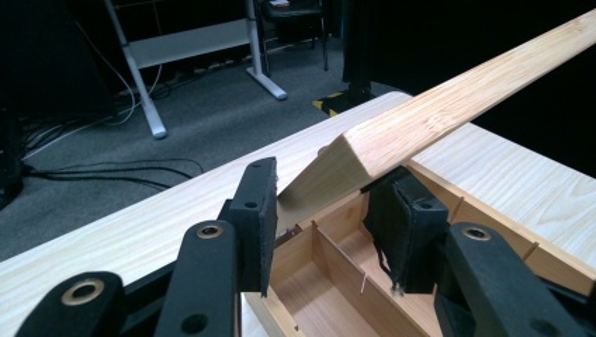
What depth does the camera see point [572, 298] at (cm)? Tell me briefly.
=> The estimated depth of point [572, 298] from the camera is 6.1 centimeters.
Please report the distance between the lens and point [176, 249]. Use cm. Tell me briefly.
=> Point [176, 249] is at a depth of 36.5 centimeters.
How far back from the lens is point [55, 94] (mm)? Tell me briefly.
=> Along the camera's viewing axis, point [55, 94] is 1702 millimeters out.
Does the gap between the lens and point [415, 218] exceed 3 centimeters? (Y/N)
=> Y
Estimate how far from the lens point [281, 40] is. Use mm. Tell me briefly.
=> In this image, the depth of point [281, 40] is roughly 2818 millimeters.
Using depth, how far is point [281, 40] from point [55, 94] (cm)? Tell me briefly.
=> The segment joining point [281, 40] and point [55, 94] has a length of 182.2 centimeters.
